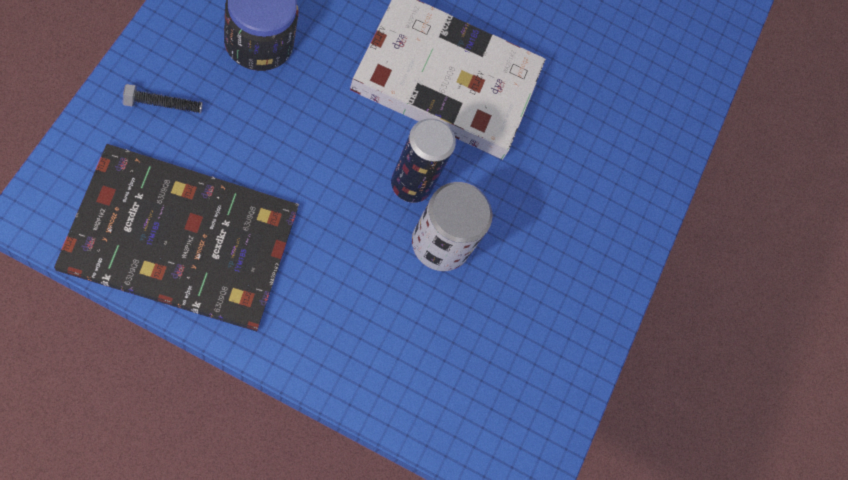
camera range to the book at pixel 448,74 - 130 cm
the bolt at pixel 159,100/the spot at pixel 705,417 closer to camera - the bolt at pixel 159,100
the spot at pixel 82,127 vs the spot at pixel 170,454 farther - the spot at pixel 170,454
